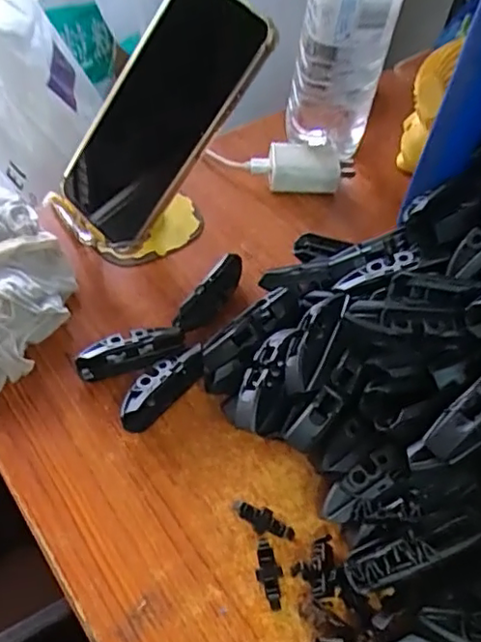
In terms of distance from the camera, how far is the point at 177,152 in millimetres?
416

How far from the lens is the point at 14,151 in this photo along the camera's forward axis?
27.75 inches

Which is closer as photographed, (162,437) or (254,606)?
(254,606)

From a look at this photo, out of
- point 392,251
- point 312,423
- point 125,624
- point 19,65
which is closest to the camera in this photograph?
point 125,624

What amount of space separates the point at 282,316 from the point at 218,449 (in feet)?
0.305

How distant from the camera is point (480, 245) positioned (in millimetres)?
366

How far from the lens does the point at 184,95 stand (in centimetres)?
37.0

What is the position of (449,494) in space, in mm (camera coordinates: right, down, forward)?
(107, 91, 326)

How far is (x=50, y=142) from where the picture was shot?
0.755m

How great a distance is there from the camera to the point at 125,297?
1.395 feet

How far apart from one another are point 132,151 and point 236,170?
0.408 ft

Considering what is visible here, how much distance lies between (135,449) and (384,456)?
0.464ft

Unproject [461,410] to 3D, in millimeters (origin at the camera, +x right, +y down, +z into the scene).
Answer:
(105, 44, 307)

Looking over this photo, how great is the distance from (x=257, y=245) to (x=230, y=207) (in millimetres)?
44

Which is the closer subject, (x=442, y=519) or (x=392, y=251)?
(x=442, y=519)

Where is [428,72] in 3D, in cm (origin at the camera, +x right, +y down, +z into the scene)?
(13.8, -18.5, 49.2)

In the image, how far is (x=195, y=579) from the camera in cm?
31.1

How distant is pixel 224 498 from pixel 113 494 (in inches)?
2.52

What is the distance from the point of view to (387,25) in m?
0.466

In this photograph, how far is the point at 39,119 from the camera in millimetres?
736

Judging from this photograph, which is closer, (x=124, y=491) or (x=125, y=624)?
(x=125, y=624)

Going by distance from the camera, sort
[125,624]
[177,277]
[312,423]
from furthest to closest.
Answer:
[177,277]
[312,423]
[125,624]

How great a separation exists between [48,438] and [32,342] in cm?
7.0
